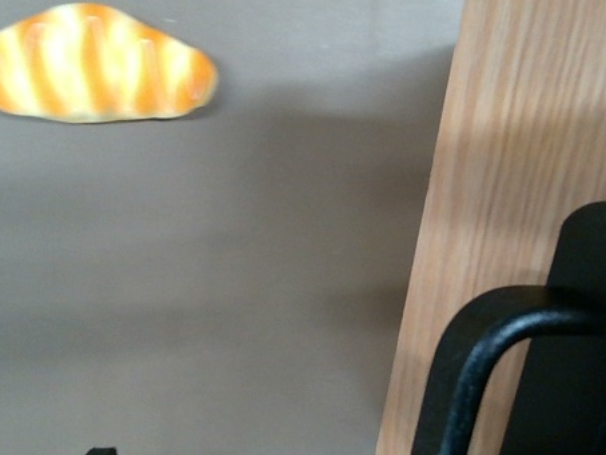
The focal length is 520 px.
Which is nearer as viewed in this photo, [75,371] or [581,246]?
[581,246]

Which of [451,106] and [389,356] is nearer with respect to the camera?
[451,106]

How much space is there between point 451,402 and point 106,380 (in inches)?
12.41

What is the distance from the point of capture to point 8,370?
1.154 ft

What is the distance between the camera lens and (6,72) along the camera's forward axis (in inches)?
11.07

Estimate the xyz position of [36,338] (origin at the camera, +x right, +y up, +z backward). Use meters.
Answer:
(-0.183, -0.076, -0.350)

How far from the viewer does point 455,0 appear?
0.353 m

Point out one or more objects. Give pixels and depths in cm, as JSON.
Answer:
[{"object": "handle", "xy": [458, 376], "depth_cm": 11.5}, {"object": "orange-striped bread roll", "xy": [87, 63], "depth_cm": 28.4}]

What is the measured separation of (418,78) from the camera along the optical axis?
0.360 metres

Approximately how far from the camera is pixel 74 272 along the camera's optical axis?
344 millimetres

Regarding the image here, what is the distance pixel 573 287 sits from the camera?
0.425 feet

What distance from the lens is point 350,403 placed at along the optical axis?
412 millimetres

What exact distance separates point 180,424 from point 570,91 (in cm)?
35.0

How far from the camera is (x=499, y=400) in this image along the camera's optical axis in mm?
154

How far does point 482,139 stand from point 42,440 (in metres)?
0.367

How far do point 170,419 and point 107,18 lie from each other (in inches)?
10.88

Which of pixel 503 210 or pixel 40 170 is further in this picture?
pixel 40 170

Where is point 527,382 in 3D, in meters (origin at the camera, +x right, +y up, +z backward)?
(0.062, -0.043, -0.140)
